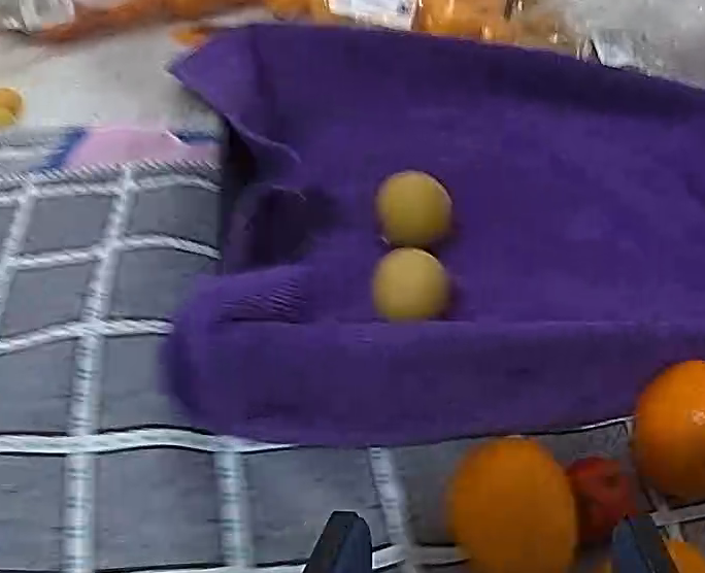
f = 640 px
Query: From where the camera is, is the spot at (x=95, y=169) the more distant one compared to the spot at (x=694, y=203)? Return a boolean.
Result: False
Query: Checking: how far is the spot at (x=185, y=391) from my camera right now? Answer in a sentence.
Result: The z-distance from the camera to the spot at (x=185, y=391) is 158 mm.
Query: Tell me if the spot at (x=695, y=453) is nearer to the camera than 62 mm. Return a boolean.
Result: False
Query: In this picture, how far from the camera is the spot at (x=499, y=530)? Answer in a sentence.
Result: The range from the camera to the spot at (x=499, y=530) is 134 mm.
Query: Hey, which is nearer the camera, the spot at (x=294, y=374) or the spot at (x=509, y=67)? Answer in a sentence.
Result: The nearer to the camera, of the spot at (x=294, y=374) and the spot at (x=509, y=67), is the spot at (x=294, y=374).
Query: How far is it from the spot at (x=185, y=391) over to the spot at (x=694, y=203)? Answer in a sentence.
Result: A string stretched from the spot at (x=185, y=391) to the spot at (x=694, y=203) would measure 263 mm.
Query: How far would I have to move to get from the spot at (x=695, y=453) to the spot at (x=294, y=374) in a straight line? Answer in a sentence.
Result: The Euclidean distance from the spot at (x=695, y=453) to the spot at (x=294, y=374) measures 110 mm.
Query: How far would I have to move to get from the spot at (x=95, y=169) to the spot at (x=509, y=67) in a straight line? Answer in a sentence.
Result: Taking depth into account, the spot at (x=95, y=169) and the spot at (x=509, y=67) are 213 mm apart.
